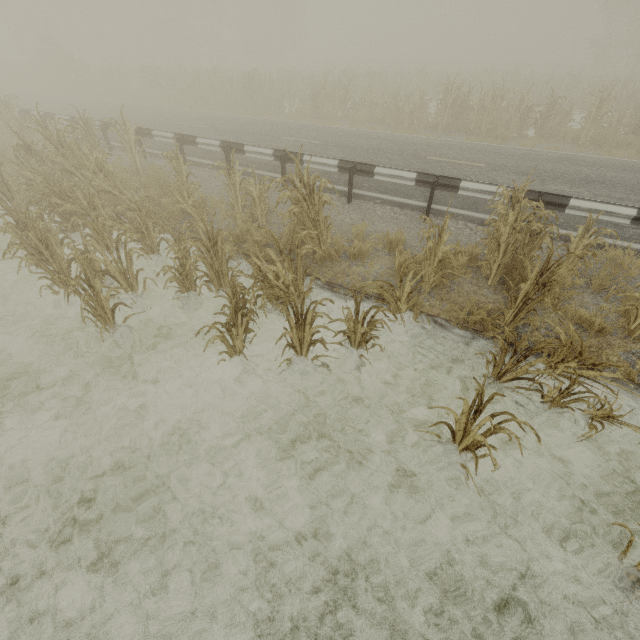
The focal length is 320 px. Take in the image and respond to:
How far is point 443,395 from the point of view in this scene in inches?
186

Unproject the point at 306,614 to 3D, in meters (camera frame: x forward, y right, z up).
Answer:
(2.92, -0.12, -2.69)

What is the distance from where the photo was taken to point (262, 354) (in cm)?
536

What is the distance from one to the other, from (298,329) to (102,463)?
2.94m

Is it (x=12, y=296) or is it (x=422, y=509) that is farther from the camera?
(x=12, y=296)

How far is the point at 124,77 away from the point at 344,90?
59.8ft

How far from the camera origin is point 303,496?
368 centimetres

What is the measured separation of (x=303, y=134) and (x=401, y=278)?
1164cm

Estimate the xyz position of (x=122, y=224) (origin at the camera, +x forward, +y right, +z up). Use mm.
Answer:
(6664, -4113, 1989)

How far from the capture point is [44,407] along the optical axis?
15.0ft

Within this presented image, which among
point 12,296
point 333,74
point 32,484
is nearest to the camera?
point 32,484

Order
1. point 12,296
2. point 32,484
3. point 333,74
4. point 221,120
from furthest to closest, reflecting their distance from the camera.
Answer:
point 333,74, point 221,120, point 12,296, point 32,484

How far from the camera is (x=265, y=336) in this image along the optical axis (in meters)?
5.68

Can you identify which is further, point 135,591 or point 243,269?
point 243,269

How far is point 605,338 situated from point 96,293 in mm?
7353

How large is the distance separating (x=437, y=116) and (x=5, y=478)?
18.6 m

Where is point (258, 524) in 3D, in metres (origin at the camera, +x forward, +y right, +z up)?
(3.47, -0.67, -2.22)

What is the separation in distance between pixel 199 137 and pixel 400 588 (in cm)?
1159

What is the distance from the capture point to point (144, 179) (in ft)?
27.3

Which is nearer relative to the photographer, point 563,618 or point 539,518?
point 563,618

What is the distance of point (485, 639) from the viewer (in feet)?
9.19

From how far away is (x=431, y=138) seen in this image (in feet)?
42.6
